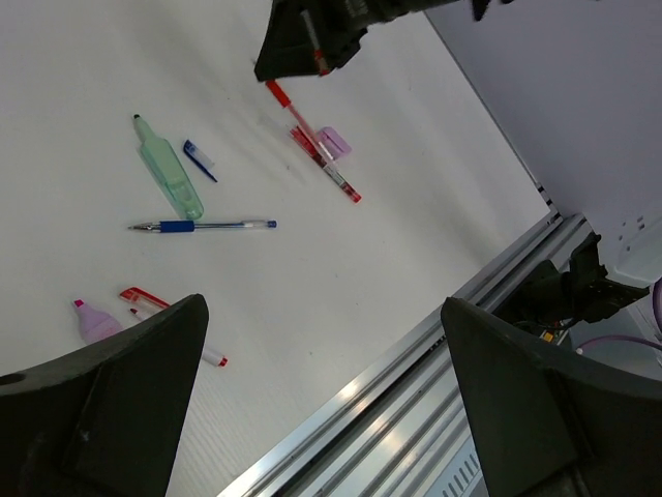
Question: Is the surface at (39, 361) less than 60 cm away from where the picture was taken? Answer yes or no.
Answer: yes

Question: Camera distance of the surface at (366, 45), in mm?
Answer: 620

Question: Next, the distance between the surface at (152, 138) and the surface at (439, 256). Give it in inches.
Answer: 14.4

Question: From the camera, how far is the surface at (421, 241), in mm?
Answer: 525

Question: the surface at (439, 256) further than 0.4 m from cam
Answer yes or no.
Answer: yes

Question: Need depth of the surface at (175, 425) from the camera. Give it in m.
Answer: 0.117

